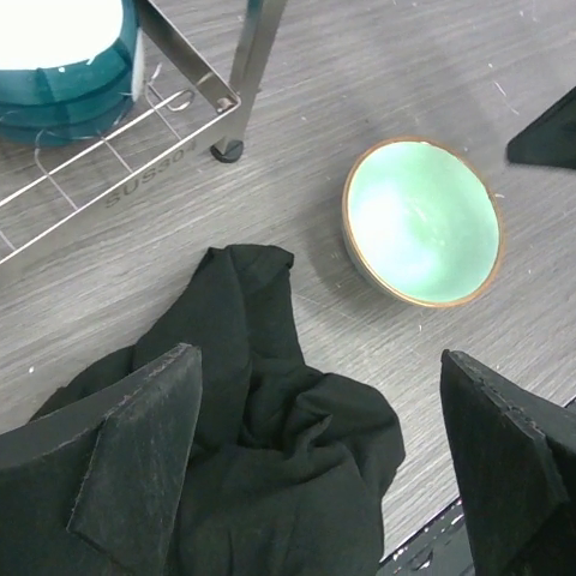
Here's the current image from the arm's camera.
Turning the image 90 degrees counterclockwise, in which half would the bowl @ (421, 216) land, bottom or top? top
If the camera rolled a half turn around its lens axis, which side of the image would the bowl @ (421, 216) be on, right or left? left
